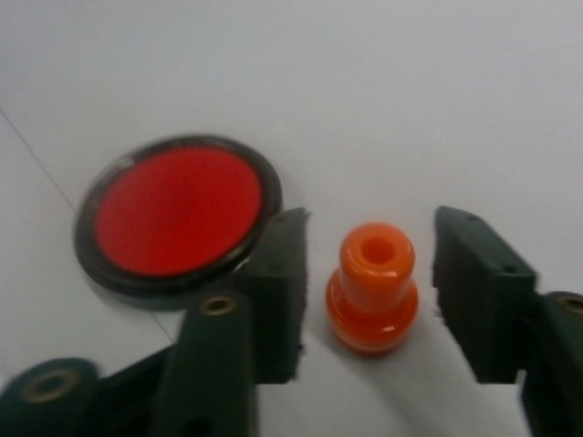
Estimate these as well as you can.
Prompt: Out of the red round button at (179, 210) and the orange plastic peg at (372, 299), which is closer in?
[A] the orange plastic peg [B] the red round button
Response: A

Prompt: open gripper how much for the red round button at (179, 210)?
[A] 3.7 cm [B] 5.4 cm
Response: B

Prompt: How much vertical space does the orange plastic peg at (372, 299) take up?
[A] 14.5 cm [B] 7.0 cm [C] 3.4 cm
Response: C

